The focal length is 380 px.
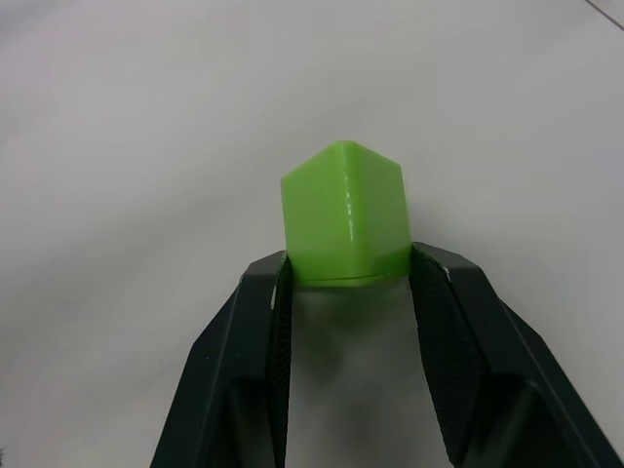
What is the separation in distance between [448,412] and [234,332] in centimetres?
4.1

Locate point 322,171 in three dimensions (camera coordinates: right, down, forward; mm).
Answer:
(2, -13, 82)

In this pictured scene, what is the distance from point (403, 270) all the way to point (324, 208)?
0.02 meters

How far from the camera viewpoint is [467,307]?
0.210 feet

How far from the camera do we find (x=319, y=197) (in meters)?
0.08

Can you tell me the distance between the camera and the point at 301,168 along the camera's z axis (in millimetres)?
87

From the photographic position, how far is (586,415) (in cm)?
5.5

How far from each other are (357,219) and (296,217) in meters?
0.02

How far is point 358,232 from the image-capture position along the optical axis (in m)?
0.08

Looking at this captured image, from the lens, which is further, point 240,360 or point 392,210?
point 392,210

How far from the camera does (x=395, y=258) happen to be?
84 millimetres

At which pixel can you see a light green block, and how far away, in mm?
(343, 212), 77 mm

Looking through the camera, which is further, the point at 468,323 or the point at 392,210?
the point at 392,210

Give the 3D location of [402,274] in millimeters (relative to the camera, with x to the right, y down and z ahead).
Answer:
(20, 10, 86)

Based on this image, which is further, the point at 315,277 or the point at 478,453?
the point at 315,277

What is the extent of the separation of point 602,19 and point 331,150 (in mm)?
159

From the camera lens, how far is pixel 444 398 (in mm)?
70

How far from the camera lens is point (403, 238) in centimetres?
8.9
